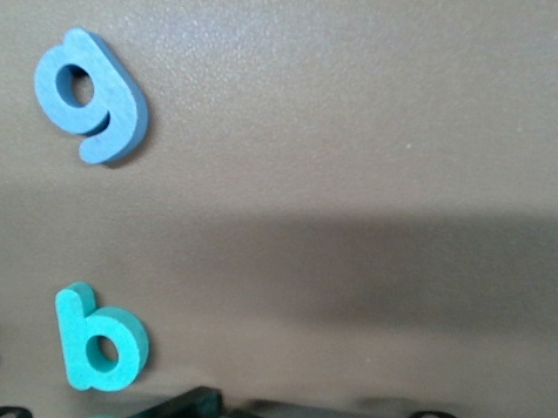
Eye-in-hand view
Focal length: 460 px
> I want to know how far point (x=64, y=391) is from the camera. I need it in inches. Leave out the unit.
5.6
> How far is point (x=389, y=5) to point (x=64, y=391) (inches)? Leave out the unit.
5.9
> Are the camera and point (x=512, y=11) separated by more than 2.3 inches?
Yes.
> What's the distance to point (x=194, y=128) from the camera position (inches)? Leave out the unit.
5.0
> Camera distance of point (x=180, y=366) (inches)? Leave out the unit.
5.4
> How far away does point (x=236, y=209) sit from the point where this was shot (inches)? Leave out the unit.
5.1
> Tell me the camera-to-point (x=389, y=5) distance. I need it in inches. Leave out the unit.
4.6
